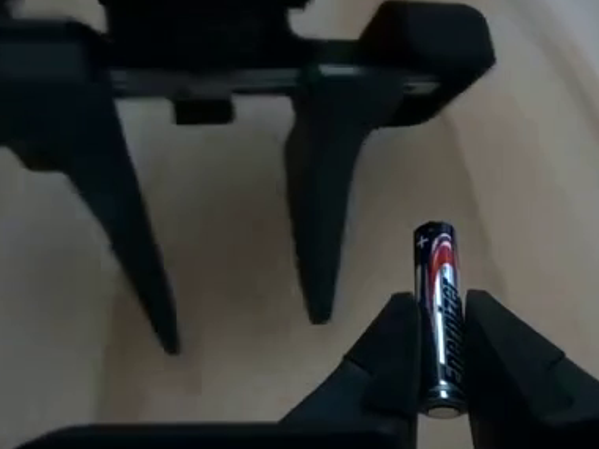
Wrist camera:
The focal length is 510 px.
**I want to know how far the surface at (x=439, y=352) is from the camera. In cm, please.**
About 9.0cm.

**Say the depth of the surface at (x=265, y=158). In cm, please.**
Depth: 22.1cm.

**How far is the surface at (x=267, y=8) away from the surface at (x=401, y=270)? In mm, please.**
Straight line: 98mm.

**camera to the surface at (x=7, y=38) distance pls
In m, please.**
Maybe 0.134m.

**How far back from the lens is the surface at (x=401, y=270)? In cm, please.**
About 18.6cm from the camera.

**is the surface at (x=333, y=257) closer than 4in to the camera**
no

